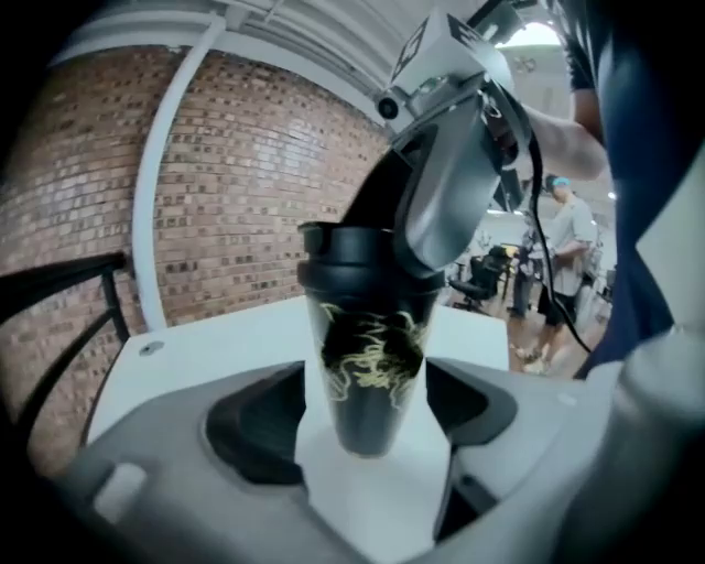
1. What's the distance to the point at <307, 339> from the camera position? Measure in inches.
12.2
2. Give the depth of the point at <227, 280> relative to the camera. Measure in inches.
32.6
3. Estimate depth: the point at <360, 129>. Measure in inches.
50.7
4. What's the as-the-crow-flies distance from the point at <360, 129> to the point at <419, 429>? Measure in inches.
79.0
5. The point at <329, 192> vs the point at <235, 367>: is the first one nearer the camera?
no
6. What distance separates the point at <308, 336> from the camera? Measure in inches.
12.8
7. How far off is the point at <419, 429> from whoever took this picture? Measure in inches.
6.0
